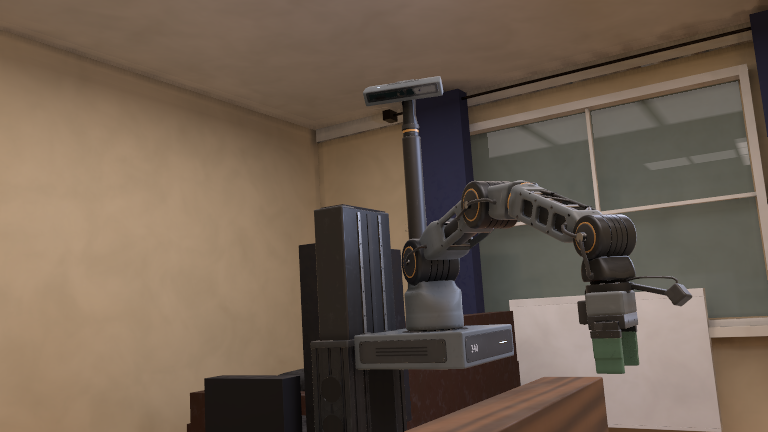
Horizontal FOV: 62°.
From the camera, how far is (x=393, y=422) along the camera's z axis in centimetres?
164.5

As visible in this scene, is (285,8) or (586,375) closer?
(285,8)

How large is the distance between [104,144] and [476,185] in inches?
132.52

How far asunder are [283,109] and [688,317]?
10.950 ft

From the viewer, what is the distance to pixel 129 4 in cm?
334.7

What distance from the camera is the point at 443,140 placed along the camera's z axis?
485.9 centimetres

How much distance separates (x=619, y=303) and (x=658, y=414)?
11.579 feet

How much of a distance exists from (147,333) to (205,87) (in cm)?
177.2

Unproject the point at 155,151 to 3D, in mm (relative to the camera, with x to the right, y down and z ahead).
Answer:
(-1541, -435, 4324)

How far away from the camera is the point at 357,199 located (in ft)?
18.373

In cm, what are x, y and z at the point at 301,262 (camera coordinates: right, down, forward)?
(-27.5, 15.5, 213.5)

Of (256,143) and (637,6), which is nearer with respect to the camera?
(637,6)

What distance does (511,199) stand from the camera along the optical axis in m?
1.165

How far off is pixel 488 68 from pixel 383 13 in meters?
1.228

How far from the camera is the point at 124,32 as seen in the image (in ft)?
12.026

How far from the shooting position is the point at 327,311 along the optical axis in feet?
5.173

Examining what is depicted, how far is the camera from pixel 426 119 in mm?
4954

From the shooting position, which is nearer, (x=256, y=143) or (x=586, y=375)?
(x=586, y=375)

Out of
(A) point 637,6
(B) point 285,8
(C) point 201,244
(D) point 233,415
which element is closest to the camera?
(D) point 233,415

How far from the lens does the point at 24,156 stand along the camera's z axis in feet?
11.673

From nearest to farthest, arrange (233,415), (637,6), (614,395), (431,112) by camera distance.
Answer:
(233,415) < (637,6) < (614,395) < (431,112)

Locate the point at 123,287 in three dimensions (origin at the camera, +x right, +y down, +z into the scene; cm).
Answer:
(-161.8, 44.4, 398.3)

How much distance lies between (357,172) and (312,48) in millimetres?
1725
